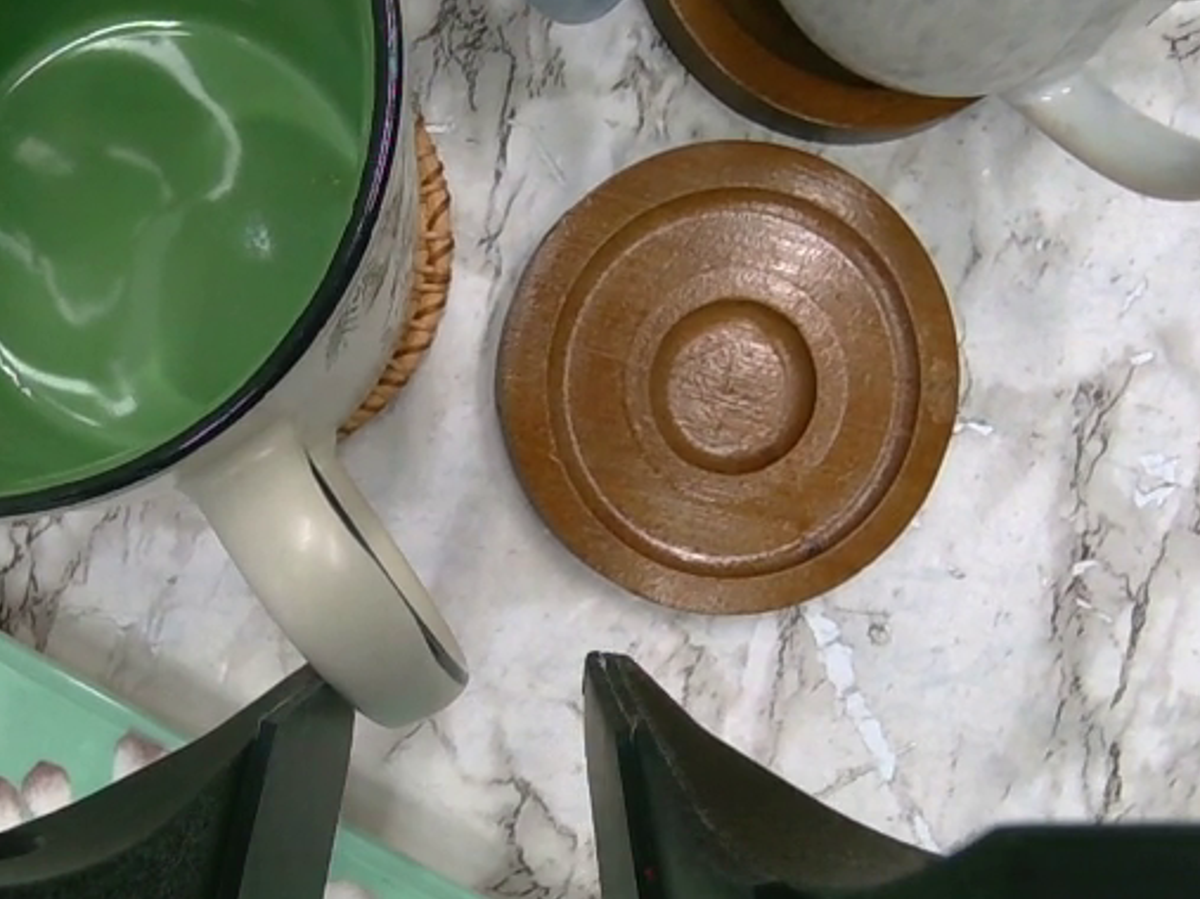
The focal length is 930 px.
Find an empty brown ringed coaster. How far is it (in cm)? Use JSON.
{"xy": [727, 372], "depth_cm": 21.9}
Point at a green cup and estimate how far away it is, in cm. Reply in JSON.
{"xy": [53, 195], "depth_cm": 17.2}
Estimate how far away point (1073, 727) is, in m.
0.245
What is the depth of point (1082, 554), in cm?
24.0
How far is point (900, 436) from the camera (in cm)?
22.1
